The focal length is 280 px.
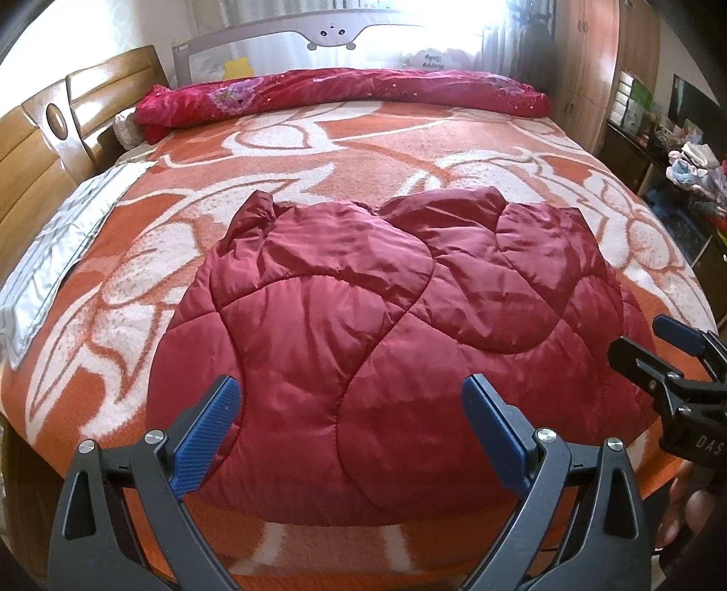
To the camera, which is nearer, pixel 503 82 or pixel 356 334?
pixel 356 334

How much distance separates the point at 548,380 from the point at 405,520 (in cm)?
12.9

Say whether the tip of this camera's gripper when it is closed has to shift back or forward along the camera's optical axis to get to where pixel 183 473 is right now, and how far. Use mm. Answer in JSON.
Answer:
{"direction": "back", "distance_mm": 73}

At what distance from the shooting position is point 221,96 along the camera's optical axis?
0.79m

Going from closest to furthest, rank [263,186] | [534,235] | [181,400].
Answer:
[181,400] < [534,235] < [263,186]

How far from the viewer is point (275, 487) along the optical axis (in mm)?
129

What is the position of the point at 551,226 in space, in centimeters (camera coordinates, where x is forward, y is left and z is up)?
(23.1, -21.1, 7.5)

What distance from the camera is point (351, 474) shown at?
0.432 feet

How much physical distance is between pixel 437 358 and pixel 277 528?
0.664ft

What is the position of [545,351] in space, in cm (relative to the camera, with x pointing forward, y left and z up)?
(15.4, -13.3, -3.7)

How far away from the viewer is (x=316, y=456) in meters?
0.14

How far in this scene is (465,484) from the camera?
0.13m

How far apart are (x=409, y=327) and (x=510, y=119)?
3.504ft

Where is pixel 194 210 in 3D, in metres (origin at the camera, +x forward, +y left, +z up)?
(0.463, 0.300, 0.169)

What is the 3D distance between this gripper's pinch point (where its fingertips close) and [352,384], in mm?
30

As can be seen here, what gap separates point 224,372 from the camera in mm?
167

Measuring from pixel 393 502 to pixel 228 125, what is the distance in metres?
1.09

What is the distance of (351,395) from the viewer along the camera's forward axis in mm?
153

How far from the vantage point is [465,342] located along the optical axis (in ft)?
0.54

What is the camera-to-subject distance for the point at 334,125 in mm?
676

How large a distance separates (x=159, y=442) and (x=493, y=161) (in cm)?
71.1

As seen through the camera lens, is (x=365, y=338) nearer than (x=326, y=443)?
No

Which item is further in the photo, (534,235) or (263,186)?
(263,186)

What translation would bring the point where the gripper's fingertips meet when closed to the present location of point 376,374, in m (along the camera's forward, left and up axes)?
(0.027, -0.015, -0.009)

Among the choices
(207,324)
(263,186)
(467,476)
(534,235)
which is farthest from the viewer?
(263,186)

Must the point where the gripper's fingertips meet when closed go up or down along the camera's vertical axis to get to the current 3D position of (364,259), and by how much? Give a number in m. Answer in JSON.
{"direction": "up", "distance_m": 0.064}

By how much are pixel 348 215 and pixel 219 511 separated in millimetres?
311
